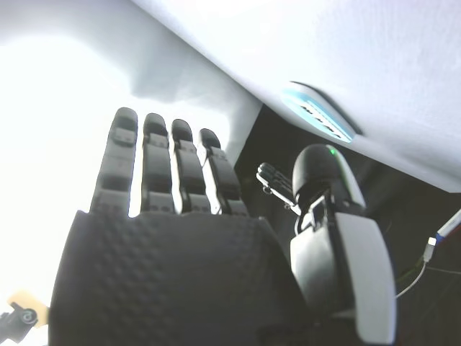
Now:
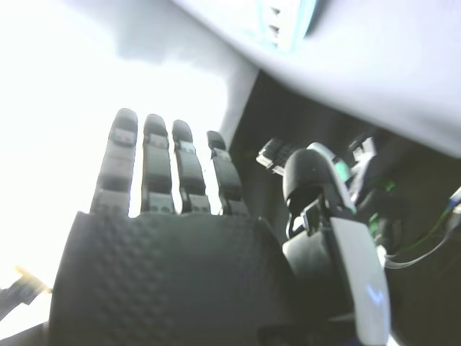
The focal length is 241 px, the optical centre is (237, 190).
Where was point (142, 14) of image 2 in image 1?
[159, 55]
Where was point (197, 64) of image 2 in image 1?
[205, 100]
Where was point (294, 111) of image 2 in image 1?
[293, 144]
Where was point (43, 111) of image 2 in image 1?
[60, 138]
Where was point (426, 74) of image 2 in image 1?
[415, 126]
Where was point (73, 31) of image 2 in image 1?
[96, 68]
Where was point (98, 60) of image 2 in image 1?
[115, 94]
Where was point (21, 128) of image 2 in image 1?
[37, 153]
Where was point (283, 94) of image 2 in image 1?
[283, 128]
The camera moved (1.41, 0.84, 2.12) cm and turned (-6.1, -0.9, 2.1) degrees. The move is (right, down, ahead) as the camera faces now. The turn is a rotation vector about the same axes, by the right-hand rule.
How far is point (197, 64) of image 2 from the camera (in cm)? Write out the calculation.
In image 1: (205, 100)
Lens distortion: small
With the camera's turn undone = (205, 100) rotated by (6.1, 0.9, -2.1) degrees = (204, 71)
Parallax in x = 204 - 197 = 7 px, too small to triangulate
Estimated depth: about 60.0 cm
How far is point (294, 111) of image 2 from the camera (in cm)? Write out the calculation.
In image 1: (293, 144)
Lens distortion: small
With the camera's turn undone = (293, 144) rotated by (6.1, 0.9, -2.1) degrees = (296, 114)
Parallax in y = 114 - 111 = 3 px, too small to triangulate
Estimated depth: about 87.0 cm
